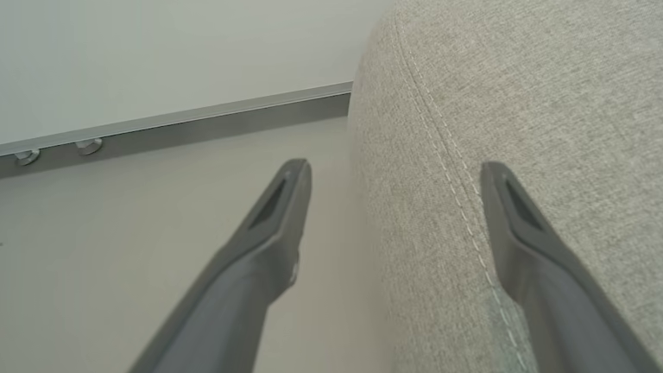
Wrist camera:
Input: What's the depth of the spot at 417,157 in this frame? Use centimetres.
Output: 19.7
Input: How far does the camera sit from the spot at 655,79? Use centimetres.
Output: 14.5
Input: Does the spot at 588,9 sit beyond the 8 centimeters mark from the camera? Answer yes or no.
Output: Yes.
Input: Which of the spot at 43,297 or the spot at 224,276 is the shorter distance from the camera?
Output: spot at 224,276
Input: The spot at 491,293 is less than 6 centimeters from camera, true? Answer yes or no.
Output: No.
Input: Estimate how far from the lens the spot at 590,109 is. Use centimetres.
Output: 14.9
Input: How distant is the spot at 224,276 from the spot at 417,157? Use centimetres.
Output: 13.7
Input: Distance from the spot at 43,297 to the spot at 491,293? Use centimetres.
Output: 65.0
